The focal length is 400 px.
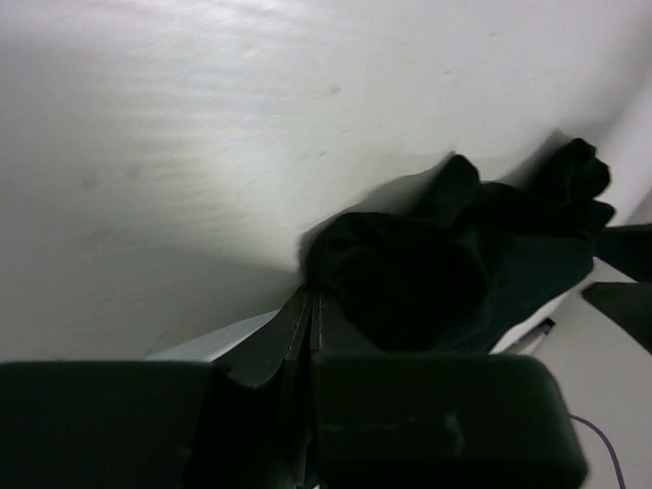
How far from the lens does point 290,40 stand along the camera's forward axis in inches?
3.48

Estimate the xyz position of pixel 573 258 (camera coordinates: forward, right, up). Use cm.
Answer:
(21.3, 13.3, -0.8)

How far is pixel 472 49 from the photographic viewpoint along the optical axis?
128 millimetres

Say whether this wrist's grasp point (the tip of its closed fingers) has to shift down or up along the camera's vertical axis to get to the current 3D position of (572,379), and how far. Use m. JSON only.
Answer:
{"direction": "down", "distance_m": 0.258}

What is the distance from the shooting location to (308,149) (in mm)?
110

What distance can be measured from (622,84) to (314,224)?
8.88 inches

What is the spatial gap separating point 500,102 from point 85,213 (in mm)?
150

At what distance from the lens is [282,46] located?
8.8cm

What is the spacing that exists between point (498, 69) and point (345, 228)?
8.0 centimetres

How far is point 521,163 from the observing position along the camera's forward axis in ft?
0.681

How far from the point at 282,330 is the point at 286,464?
3.3cm

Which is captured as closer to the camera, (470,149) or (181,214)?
(181,214)

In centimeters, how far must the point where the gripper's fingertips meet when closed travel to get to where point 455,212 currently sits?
7.0

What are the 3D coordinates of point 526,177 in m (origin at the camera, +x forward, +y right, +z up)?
(0.223, 0.112, 0.037)

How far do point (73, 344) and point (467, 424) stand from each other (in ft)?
0.345

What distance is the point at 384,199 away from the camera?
0.148 metres

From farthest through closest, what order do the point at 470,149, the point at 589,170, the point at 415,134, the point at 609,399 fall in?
1. the point at 609,399
2. the point at 589,170
3. the point at 470,149
4. the point at 415,134

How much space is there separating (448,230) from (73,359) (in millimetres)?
138

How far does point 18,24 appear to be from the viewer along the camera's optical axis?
6.1cm

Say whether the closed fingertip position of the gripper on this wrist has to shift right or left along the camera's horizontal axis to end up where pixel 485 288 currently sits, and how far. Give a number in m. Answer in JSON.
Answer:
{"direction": "right", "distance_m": 0.071}

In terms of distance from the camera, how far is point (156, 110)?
80 millimetres

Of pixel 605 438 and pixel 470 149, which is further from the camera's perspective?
pixel 605 438

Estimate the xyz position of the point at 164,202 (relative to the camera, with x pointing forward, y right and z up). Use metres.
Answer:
(0.093, -0.038, 0.010)

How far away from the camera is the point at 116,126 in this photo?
7.7 cm

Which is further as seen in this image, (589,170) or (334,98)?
(589,170)

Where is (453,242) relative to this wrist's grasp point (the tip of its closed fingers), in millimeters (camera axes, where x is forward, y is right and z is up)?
(13, 58, 17)

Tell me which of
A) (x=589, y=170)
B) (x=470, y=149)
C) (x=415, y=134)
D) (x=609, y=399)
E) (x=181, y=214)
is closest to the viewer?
(x=181, y=214)
